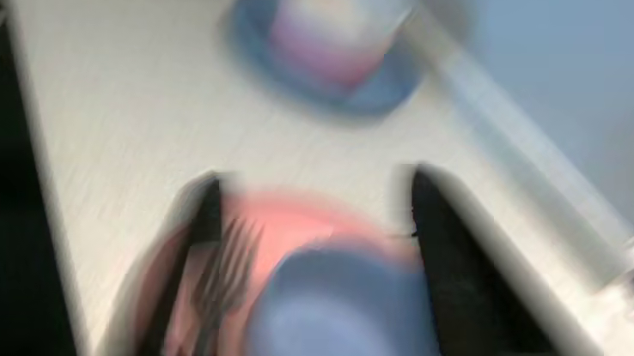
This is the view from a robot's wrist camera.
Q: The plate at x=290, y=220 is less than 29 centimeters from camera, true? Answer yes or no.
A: no
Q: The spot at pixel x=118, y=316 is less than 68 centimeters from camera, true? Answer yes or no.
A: yes
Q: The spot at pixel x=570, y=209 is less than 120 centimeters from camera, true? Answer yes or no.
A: yes
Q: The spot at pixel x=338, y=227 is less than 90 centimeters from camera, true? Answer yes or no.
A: yes
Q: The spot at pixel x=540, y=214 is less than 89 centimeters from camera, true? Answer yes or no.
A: yes
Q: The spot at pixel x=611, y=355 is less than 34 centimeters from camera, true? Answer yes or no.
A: no
